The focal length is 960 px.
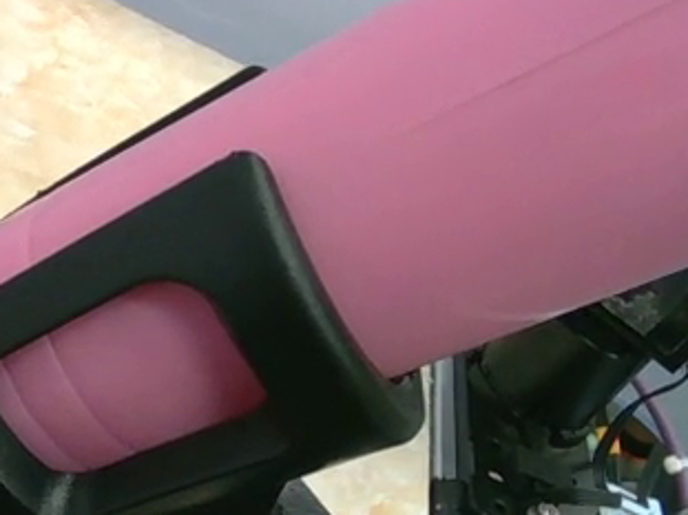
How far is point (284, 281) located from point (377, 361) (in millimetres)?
13

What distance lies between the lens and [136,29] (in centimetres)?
64.5

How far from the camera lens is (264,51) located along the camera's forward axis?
737 mm

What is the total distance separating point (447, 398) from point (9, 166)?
0.808 ft

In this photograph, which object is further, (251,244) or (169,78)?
(169,78)

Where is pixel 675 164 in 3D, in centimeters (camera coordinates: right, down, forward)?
(2.4, -0.6, 7.7)

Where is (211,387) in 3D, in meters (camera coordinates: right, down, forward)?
(-0.012, 0.012, 0.085)

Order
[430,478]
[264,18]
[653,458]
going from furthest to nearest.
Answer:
[264,18] → [653,458] → [430,478]

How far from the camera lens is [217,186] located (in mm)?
79

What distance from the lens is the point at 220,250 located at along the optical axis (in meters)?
0.079

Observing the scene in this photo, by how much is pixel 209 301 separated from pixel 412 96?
0.023 m

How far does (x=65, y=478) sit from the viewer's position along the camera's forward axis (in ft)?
0.298

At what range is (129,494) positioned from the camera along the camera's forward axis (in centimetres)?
8.7

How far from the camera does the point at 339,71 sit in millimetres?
83

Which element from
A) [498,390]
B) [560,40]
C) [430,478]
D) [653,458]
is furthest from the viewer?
[653,458]

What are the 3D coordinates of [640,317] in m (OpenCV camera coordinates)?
(0.122, 0.026, 0.432)

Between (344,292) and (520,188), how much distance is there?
1.6 centimetres

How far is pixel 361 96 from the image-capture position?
3.19 inches

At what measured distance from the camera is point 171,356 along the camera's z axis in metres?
0.084

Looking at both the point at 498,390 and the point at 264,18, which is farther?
the point at 264,18

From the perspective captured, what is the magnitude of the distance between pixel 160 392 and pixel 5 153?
16.24 inches

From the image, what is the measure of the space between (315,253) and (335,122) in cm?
1.1
